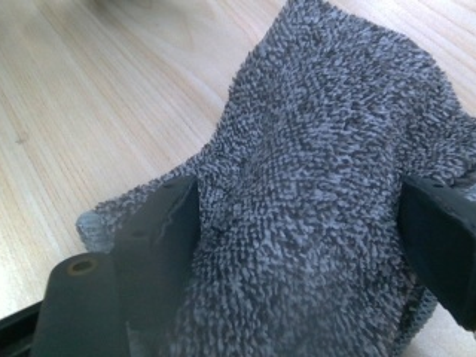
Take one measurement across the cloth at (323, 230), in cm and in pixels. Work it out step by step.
Actual size ~ 8.7 cm
Edge pixels: (217, 128), (421, 325)
Apparent size = sqrt((421 - 217)**2 + (325 - 128)**2) = 284 px
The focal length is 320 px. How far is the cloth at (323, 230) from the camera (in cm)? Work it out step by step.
Distance = focal length * actual size / apparent size = 320 * 8.7 / 284 = 9.8 cm
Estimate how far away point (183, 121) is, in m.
0.145
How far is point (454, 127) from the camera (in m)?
0.101
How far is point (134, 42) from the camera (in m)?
0.166
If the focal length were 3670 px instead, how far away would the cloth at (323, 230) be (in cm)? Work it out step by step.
Distance = focal length * actual size / apparent size = 3670 * 8.7 / 284 = 112.4 cm
